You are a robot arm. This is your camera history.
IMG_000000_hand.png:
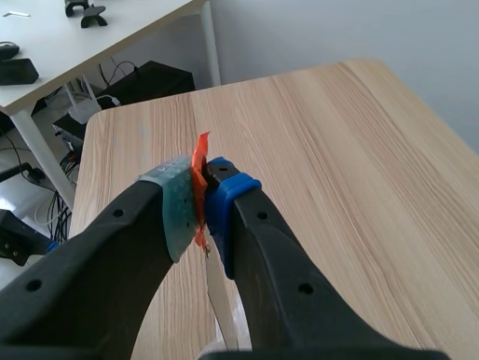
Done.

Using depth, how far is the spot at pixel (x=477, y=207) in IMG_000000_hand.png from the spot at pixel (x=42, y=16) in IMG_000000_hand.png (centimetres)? 125.2 cm
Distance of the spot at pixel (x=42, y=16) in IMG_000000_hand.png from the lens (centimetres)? 110.6 cm
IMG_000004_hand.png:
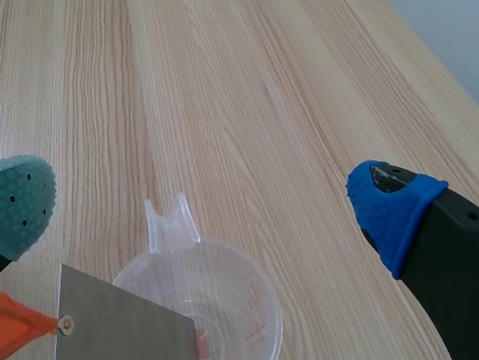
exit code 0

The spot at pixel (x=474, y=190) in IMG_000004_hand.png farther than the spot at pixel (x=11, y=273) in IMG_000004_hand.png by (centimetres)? 9.8 cm
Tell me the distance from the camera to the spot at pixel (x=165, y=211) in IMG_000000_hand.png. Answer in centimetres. 10.4 cm
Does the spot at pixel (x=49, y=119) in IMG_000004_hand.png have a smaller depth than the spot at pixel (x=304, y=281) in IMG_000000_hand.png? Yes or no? no
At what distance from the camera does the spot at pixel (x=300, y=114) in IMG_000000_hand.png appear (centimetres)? 64.8 cm
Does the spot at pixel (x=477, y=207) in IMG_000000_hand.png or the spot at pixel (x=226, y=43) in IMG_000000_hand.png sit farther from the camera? the spot at pixel (x=226, y=43) in IMG_000000_hand.png
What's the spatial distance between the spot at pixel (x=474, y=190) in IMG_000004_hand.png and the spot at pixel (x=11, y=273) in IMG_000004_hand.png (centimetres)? 43.8 cm
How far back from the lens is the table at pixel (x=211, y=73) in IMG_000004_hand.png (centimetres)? 43.0 cm
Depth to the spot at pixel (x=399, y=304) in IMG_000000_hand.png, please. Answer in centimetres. 40.6 cm
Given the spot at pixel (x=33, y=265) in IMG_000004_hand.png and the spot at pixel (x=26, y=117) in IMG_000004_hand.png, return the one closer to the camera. the spot at pixel (x=33, y=265) in IMG_000004_hand.png
